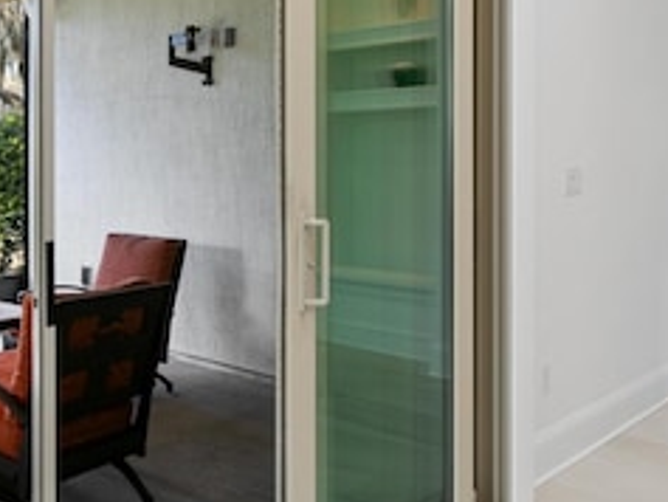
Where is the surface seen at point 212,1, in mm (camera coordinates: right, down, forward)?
(-775, -1592, 5031)

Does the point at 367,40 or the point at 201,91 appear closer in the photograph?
the point at 367,40

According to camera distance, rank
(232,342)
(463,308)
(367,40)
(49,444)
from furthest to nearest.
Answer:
1. (232,342)
2. (463,308)
3. (367,40)
4. (49,444)

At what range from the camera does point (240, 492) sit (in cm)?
330

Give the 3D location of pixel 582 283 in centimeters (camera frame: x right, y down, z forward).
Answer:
(96, 11, 362)

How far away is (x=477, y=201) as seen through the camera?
3016 mm

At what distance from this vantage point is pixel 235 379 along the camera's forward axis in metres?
4.93

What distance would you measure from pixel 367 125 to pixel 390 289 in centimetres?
52

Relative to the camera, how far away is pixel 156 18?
5281 mm

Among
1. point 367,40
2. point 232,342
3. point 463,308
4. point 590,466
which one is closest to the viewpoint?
point 367,40

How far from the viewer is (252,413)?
14.2ft

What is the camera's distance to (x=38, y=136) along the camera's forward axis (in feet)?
5.46

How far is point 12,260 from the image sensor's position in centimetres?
605

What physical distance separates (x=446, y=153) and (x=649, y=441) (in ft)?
6.10

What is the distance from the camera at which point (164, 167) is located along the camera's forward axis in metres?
5.33

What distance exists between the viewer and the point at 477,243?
3.03m

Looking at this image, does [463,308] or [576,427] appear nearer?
[463,308]

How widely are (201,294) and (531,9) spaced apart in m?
2.94

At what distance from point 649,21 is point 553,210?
4.43 ft

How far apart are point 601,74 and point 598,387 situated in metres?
1.33

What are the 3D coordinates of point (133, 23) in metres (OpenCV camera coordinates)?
(-1.39, -1.58, 5.39)

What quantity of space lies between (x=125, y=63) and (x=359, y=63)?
350cm

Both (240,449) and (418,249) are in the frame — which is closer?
(418,249)
